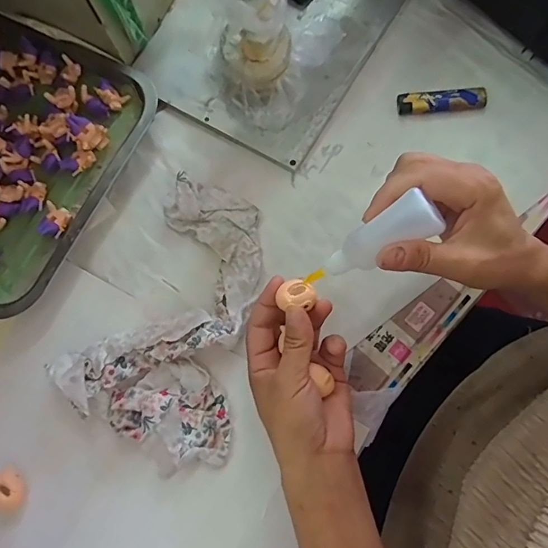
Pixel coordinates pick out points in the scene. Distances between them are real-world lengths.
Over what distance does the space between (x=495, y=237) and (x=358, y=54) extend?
0.255 m

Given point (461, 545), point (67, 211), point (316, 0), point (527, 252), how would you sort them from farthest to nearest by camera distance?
point (316, 0), point (67, 211), point (461, 545), point (527, 252)

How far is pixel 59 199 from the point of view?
0.426 metres

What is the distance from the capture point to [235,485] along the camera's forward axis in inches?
14.55

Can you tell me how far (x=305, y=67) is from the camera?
1.367 ft

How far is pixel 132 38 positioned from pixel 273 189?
19.9cm

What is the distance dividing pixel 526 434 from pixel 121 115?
0.457m

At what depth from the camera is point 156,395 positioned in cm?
37.1

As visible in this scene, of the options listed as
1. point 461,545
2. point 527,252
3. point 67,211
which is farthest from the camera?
point 67,211

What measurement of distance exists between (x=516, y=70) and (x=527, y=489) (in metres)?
0.368

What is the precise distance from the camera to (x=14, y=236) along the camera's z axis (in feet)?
1.340

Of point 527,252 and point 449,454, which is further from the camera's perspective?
point 449,454

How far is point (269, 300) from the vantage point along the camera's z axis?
0.347 metres

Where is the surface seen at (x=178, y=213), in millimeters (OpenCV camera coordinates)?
(-89, -56, 414)

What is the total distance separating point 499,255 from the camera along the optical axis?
28.2cm

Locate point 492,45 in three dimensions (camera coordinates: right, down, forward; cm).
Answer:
(21.1, -22.1, 43.2)

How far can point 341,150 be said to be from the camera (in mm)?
426

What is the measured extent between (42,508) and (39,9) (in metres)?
0.457

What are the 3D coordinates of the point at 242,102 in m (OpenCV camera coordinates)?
(-0.030, -0.163, 0.422)

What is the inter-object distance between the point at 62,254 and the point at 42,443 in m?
0.160

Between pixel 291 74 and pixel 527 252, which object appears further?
pixel 291 74

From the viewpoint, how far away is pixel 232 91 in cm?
42.0

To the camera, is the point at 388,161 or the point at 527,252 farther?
the point at 388,161
